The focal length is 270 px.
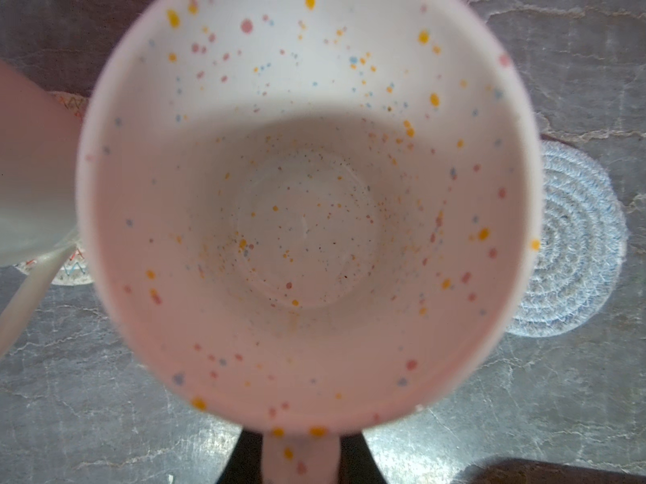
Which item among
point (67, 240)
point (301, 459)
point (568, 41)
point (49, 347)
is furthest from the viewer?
point (568, 41)

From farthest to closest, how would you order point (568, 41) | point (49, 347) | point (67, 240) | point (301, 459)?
point (568, 41), point (49, 347), point (67, 240), point (301, 459)

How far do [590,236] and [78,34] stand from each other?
0.327 meters

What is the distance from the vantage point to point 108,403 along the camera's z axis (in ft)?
0.509

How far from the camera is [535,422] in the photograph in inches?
7.09

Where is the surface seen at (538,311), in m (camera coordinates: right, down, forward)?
(0.126, 0.038, 0.173)

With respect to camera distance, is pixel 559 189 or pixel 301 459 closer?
pixel 301 459

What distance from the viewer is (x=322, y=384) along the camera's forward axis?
65 millimetres

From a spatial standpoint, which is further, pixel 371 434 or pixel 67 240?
pixel 371 434

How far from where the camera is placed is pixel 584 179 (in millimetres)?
174

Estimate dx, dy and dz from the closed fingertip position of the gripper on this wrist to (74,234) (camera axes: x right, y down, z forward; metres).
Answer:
(-0.113, -0.053, 0.027)

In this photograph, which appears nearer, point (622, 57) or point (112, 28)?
point (112, 28)

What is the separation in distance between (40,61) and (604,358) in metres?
0.384

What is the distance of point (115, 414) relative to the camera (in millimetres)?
156

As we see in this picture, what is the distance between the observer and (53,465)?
6.00 inches

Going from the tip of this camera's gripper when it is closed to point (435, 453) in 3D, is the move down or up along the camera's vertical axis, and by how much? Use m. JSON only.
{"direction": "down", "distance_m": 0.072}

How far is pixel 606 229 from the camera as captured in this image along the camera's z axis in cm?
17.6

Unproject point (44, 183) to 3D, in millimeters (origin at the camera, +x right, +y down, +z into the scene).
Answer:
(-102, -20, 91)

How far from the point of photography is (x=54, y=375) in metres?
0.152

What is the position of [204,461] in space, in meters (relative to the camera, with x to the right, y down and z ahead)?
(-0.073, 0.125, 0.161)

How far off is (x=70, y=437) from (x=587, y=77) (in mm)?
378

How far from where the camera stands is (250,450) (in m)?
0.062

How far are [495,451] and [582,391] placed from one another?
6.4 cm

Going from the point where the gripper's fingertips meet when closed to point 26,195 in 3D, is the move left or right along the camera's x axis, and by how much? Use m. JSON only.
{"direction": "left", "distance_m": 0.094}

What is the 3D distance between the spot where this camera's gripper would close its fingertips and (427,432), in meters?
0.122

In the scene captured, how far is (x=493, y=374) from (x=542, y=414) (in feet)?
0.124

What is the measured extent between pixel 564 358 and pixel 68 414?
12.01 inches
